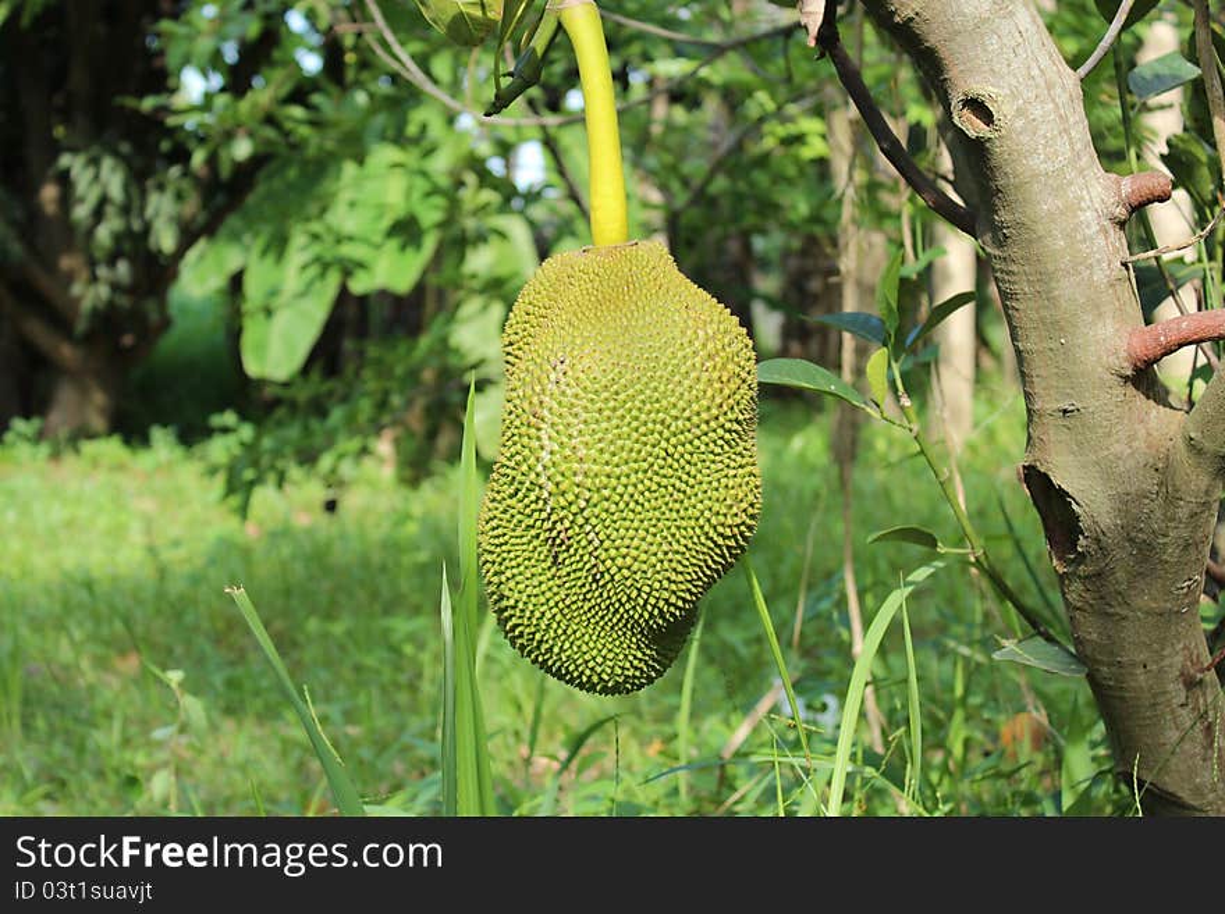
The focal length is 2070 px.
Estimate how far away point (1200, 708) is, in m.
1.75
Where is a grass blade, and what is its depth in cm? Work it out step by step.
Position in the image: (863, 676)
Edge pixels: (827, 813), (930, 562)
Apparent size = √((930 − 827)² + (813 − 562)²) = 271 px
Actual size ≈ 23.8 cm
Distance from the camera = focal length × actual size ÷ apparent size = 2070 × 23.8 ÷ 271 = 181.8 cm
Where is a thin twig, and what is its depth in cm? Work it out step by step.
Position in the image: (890, 137)
Edge pixels: (820, 31), (970, 237)
Apparent size = √((970 − 820)² + (237 − 31)²) = 255 px
Actual size ≈ 21.1 cm
Distance from the camera = focal length × actual size ÷ apparent size = 2070 × 21.1 ÷ 255 = 171.3 cm
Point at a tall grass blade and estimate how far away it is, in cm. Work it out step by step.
Position in the image: (464, 651)
Edge pixels: (468, 388), (468, 814)
Apparent size = 814 − 388 = 426 px
Actual size ≈ 32.3 cm
Distance from the camera = focal length × actual size ÷ apparent size = 2070 × 32.3 ÷ 426 = 157.0 cm
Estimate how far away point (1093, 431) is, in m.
1.63
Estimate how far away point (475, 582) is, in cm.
153.3
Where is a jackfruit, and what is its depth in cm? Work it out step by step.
Position in the image: (615, 463)
Edge pixels: (595, 689), (641, 242)
Apparent size = √((641 − 595)² + (689 − 242)²) = 449 px
Actual size ≈ 32.6 cm
Distance from the camera = focal length × actual size ÷ apparent size = 2070 × 32.6 ÷ 449 = 150.3 cm
